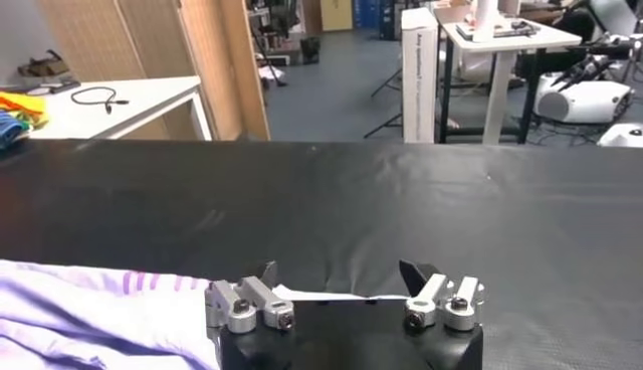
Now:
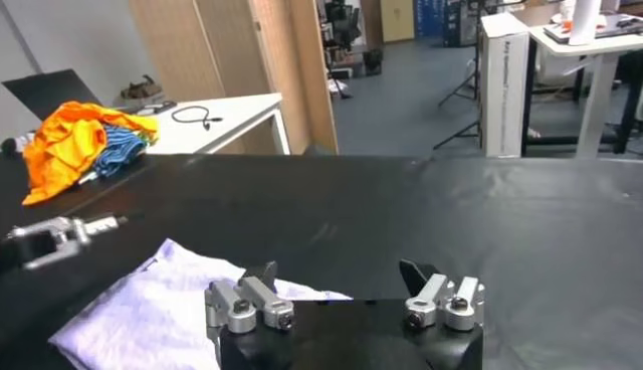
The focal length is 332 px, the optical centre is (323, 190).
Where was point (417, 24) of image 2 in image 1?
[355, 15]
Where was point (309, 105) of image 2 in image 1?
[240, 91]
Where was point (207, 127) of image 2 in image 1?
[108, 110]
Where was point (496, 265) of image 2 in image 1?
[367, 247]
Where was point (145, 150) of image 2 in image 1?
[27, 134]
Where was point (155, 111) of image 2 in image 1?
[51, 90]
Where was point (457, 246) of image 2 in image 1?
[335, 230]
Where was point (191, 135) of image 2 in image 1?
[91, 118]
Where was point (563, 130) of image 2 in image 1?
[478, 122]
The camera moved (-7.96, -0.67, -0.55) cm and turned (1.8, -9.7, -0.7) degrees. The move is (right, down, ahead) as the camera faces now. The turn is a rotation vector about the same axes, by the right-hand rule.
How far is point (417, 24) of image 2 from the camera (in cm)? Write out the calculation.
Match in image 1: (355, 15)
Lens distortion: small
Without the rotation = (355, 15) rotated by (-1.8, 9.7, 0.7) degrees = (414, 24)
Parallax in x = 414 - 417 = -3 px, too small to triangulate
Depth: about 664.0 cm
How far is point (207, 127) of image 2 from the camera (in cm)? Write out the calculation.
Match in image 1: (108, 110)
Lens distortion: small
Without the rotation = (108, 110) rotated by (-1.8, 9.7, 0.7) degrees = (182, 125)
Parallax in x = 182 - 207 = -25 px
Pixels from centre = 182 - 323 = -141 px
Depth = (focal length * move right - pixels from centre * move ahead) / parallax = (332 * (-7.96) - (-141) * (-0.55)) / (-25) = (-2642.72 - 77.55) / (-25) = -2720.27 / (-25) = 108.8 cm
